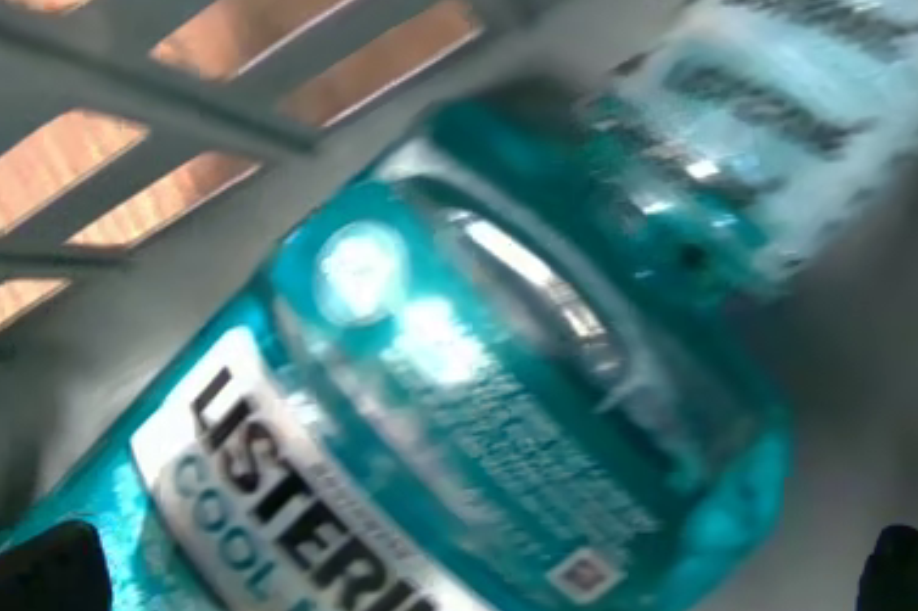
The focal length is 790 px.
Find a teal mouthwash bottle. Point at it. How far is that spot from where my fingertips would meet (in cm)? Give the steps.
Where the fingertips would meet: at (470, 572), depth ≈ 9.5 cm
Teal mouthwash bottle: at (432, 483), depth ≈ 9.3 cm
Forward = object depth - fingertip depth = 9.3 - 9.5 = -0.2 cm
Right of the fingertips ≈ -0.5 cm
Down from the fingertips ≈ -1.1 cm
Distance = √(forward² + right² + down²) = √((-0.2)² + (-0.5)² + (-1.1)²) = 1.2 cm
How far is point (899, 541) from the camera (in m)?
0.088
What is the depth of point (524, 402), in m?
0.089
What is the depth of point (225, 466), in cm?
10.2
